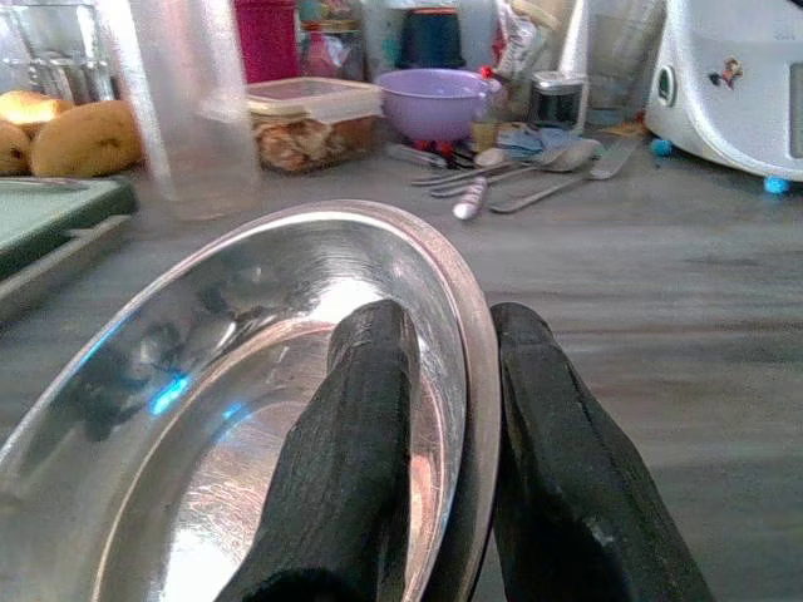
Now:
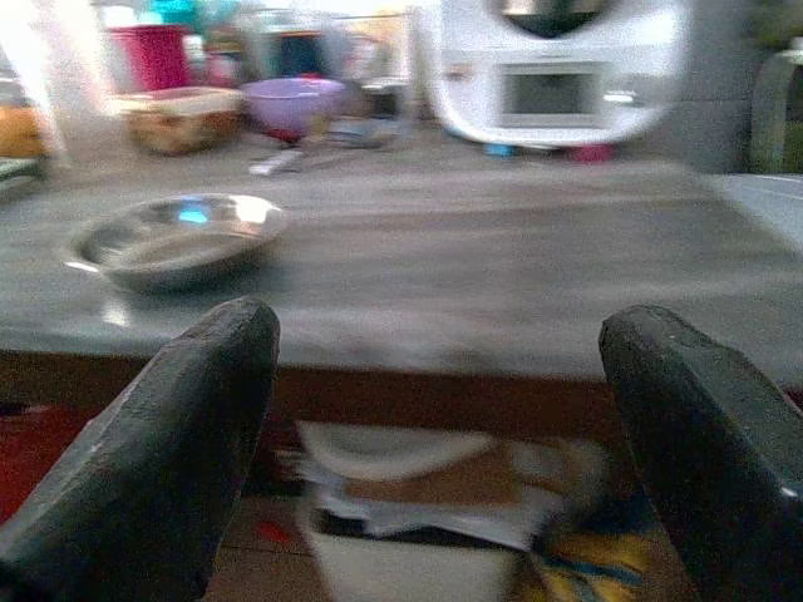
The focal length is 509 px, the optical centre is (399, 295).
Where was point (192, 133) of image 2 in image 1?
[321, 144]
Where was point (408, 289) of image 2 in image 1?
out of view
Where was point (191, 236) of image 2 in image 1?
hidden
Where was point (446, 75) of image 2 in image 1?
[704, 77]
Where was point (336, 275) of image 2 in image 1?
out of view
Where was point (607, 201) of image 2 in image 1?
out of view
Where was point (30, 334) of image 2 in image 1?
out of view
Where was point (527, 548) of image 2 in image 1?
out of view
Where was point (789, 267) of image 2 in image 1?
out of view
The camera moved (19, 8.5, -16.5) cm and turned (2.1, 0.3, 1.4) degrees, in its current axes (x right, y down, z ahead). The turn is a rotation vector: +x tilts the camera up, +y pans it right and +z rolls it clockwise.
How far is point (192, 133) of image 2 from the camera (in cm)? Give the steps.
In image 1: (321, 144)
Lens distortion: small
With the camera's turn undone = (321, 144) rotated by (-2.1, -0.3, -1.4) degrees = (316, 166)
Disparity in x = 316 - 192 = 124 px
Pixels from centre = 316 - 399 = -83 px
Depth = (focal length · move right - pixels from centre · move ahead) / disparity = (509 · 19 - (-83) · (-16.5)) / 124 = (9671 - 1369.5) / 124 = 8301.5 / 124 = 66.9 cm
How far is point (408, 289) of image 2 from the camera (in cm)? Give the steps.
In image 1: out of view, so can't triangulate
Estimated depth ≈ 30.9 cm
